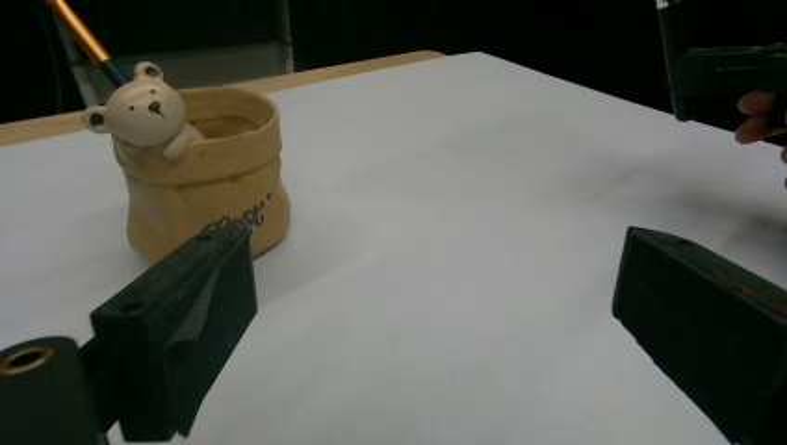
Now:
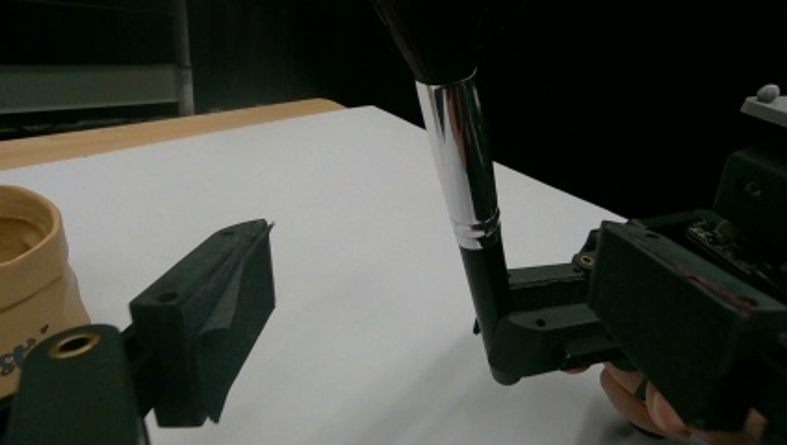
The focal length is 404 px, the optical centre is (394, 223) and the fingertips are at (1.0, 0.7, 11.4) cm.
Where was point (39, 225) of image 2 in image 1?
[257, 119]
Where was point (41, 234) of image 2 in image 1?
[257, 125]
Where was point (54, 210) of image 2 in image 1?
[273, 104]
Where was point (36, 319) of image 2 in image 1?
[264, 187]
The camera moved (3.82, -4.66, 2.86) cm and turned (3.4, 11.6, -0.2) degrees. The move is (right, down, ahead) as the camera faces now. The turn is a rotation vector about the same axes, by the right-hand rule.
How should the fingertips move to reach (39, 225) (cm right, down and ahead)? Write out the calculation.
Same point in image 1: (257, 119)
Lens distortion: small
With the camera's turn undone = (257, 119) rotated by (-3.4, -11.6, 0.2) degrees = (161, 135)
Shift in x = 161 - 39 = 122 px
Pixels from centre = 161 - 394 = -233 px
Depth = (focal length * move right - pixels from centre * move ahead) / shift = (404 * 3.82 - (-233) * 2.86) / 122 = (1543.28 - (-666.38)) / 122 = 2209.66 / 122 = 18.1 cm
Right of the camera = (x - centre x) * depth / focal length = (39 - 394) * 18.1 / 404 = -15.9 cm
Down from the camera = (y - centre y) * depth / focal length = (225 - 223) * 18.1 / 404 = 0.1 cm
Offset = (right, down, depth) - fingertips = (-15.9, 0.1, 18.1) - (1.0, 0.7, 11.4) = (-16.9, -0.6, 6.7) cm
Between the fingers? no
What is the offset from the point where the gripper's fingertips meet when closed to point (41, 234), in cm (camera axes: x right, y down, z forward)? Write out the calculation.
Same point in image 1: (257, 125)
Lens distortion: small
With the camera's turn undone = (257, 125) rotated by (-3.4, -11.6, 0.2) degrees = (161, 141)
Shift in x = 161 - 41 = 120 px
Pixels from centre = 161 - 394 = -233 px
Depth = (focal length * move right - pixels from centre * move ahead) / shift = (404 * 3.82 - (-233) * 2.86) / 120 = (1543.28 - (-666.38)) / 120 = 2209.66 / 120 = 18.4 cm
Right of the camera = (x - centre x) * depth / focal length = (41 - 394) * 18.4 / 404 = -16.1 cm
Down from the camera = (y - centre y) * depth / focal length = (234 - 223) * 18.4 / 404 = 0.5 cm
Offset = (right, down, depth) - fingertips = (-16.1, 0.5, 18.4) - (1.0, 0.7, 11.4) = (-17.1, -0.2, 7.0) cm
Between the fingers? no
